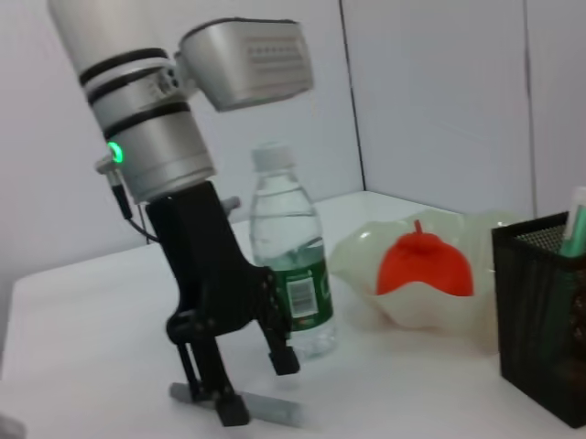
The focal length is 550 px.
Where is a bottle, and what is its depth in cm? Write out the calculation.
Location: (290, 264)
Endpoints: (273, 147), (303, 355)
Size in pixels = sqrt((303 - 273)^2 + (355 - 147)^2) = 210 px
Actual size: about 17.2 cm
Depth = focal length * actual size / size in pixels = 550 * 17.2 / 210 = 45.0 cm
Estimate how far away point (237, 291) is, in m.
0.338
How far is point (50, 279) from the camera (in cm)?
78.6
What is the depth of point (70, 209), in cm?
85.4
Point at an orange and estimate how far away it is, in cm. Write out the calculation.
Location: (423, 266)
Endpoints: (383, 257), (465, 258)
Size in pixels = sqrt((465 - 383)^2 + (258 - 257)^2) = 82 px
Actual size: about 7.2 cm
Depth = focal length * actual size / size in pixels = 550 * 7.2 / 82 = 48.3 cm
